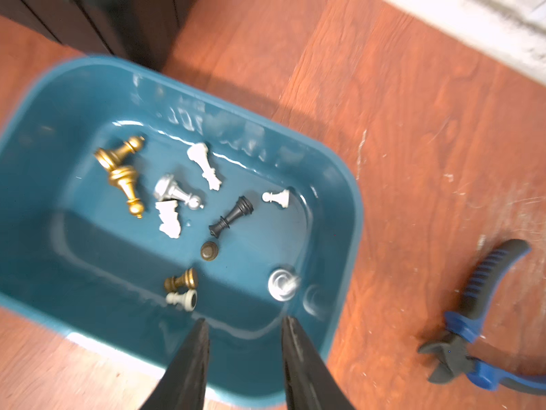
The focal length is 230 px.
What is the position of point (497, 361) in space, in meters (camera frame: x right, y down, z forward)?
(0.207, 0.136, 0.239)

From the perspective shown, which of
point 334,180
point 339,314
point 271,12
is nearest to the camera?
point 339,314

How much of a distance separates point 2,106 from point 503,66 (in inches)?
21.81

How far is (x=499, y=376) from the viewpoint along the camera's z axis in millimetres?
215

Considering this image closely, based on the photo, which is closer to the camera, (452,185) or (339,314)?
(339,314)

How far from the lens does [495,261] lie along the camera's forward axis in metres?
0.243

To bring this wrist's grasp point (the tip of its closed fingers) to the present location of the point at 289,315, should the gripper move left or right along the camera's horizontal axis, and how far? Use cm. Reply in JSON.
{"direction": "right", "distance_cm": 2.3}

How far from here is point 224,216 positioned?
213mm

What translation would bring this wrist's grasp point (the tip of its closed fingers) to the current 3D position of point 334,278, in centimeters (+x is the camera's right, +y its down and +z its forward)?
(5.2, -0.1, 7.4)

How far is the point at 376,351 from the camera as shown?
223 millimetres

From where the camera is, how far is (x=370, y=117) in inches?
10.35

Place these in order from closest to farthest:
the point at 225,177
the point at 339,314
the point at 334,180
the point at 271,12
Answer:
the point at 339,314 → the point at 334,180 → the point at 225,177 → the point at 271,12

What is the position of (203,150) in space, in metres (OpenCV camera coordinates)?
(-0.065, -0.047, 0.206)

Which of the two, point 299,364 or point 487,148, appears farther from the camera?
point 487,148

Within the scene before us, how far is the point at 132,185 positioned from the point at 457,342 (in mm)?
309

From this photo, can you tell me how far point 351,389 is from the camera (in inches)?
8.41

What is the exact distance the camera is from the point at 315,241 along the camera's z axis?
21.8 centimetres

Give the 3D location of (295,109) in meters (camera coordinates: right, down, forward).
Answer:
(0.022, -0.095, 0.248)

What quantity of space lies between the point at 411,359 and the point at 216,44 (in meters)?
0.350

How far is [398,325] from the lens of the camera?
23.0cm

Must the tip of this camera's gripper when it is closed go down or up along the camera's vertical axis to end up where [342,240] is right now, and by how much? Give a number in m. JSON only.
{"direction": "up", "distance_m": 0.025}

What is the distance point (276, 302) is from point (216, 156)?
0.138 meters

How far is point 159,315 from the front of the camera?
0.593 ft

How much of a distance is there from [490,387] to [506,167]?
20.7 centimetres

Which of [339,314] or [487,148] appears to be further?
[487,148]

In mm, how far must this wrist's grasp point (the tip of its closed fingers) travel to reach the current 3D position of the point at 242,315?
116

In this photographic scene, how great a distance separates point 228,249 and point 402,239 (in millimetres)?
174
